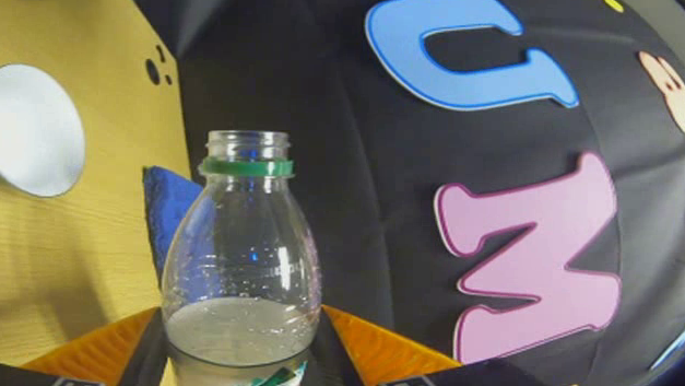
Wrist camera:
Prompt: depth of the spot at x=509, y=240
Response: Approx. 53.6 cm.

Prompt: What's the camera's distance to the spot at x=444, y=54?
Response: Approx. 63.2 cm.

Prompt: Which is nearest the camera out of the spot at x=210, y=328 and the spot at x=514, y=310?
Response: The spot at x=210, y=328.

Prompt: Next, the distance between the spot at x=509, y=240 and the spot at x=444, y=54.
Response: Approx. 38.9 cm.

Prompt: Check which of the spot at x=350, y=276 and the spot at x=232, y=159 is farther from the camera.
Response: The spot at x=350, y=276.

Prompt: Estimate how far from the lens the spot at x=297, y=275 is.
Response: Approx. 11.7 cm.

